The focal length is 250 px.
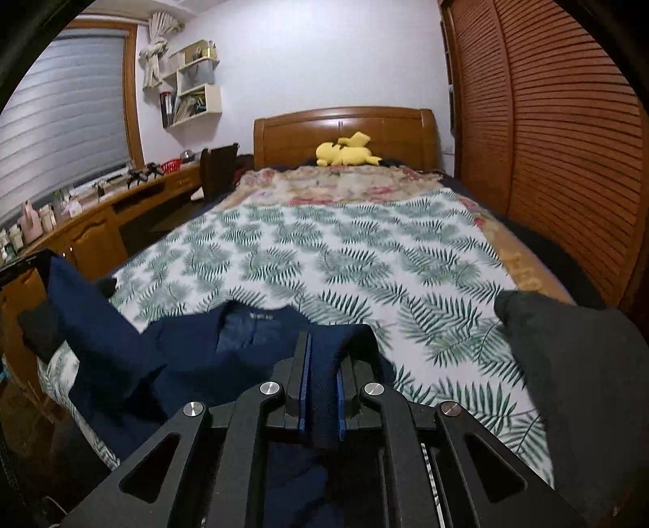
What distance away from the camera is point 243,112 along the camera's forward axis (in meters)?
1.818

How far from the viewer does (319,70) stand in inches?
62.36

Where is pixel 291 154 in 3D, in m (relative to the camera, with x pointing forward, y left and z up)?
(1.885, 0.263, 0.946)

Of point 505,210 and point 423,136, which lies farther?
point 423,136

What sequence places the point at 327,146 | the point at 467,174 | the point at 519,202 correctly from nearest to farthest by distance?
1. the point at 519,202
2. the point at 467,174
3. the point at 327,146

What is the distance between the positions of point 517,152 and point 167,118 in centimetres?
255.5

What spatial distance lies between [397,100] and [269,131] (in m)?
1.085

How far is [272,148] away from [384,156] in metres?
0.913

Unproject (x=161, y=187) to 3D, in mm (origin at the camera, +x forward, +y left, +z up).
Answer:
(1507, 1189, 621)

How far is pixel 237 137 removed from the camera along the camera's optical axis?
194.6cm

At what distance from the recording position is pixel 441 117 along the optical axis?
1639 millimetres

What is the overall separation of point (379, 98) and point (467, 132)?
32.84 inches

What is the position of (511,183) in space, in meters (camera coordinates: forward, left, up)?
(0.817, -0.807, 0.380)

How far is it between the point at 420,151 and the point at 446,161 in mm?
260

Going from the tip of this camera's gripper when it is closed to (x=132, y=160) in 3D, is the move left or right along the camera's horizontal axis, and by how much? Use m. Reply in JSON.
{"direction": "left", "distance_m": 1.551}

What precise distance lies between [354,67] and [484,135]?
1244 mm

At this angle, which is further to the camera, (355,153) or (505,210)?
(355,153)

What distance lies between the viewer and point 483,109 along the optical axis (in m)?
0.920

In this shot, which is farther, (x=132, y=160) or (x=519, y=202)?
(x=132, y=160)

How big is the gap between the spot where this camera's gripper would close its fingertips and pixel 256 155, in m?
2.152

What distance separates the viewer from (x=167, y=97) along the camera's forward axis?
1.547 metres

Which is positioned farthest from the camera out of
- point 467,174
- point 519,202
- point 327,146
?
point 327,146

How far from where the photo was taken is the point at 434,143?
5.741 ft

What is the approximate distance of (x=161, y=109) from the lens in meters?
1.603

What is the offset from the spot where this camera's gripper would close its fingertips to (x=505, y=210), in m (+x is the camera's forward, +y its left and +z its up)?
(0.767, -0.815, 0.312)

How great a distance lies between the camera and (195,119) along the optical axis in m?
1.846
